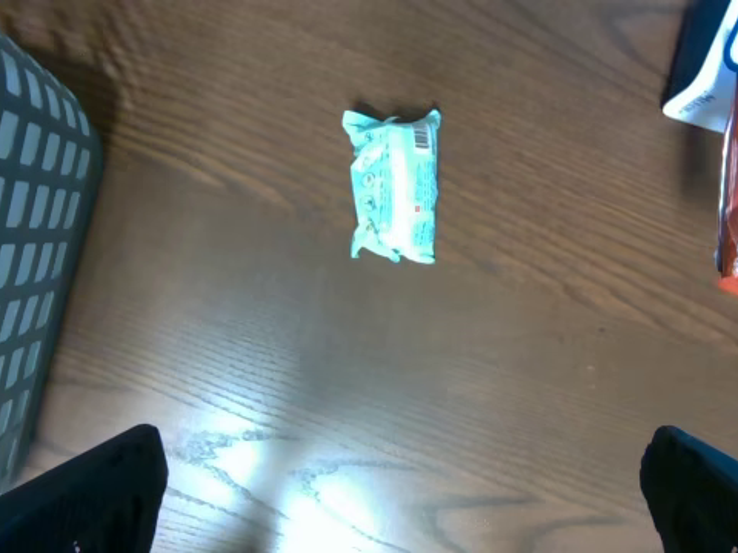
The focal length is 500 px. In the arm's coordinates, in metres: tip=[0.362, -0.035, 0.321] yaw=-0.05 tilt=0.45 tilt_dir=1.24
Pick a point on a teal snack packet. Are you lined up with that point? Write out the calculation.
Teal snack packet: pixel (395, 148)
Where the gripper would land: (346, 304)
Gap right in the picture ≈ 0.036 m
Gap up in the picture ≈ 0.124 m
Picture right, in the arm's axes = (cos(yaw), sin(yaw)) = (cos(-0.05), sin(-0.05)) = (0.999, -0.050)
Picture up, in the arm's axes = (-sin(yaw), cos(yaw)) = (0.050, 0.999)
Move = gap right × picture right + gap up × picture up = 0.036 × (0.999, -0.050) + 0.124 × (0.050, 0.999) = (0.042, 0.122) m
Goal = tip + move = (0.362, -0.035) + (0.042, 0.122) = (0.404, 0.087) m
Length of the move = √(0.042² + 0.122²) = 0.129 m
Lined up (within 0.02 m)? 0.129 ≥ 0.02, so no
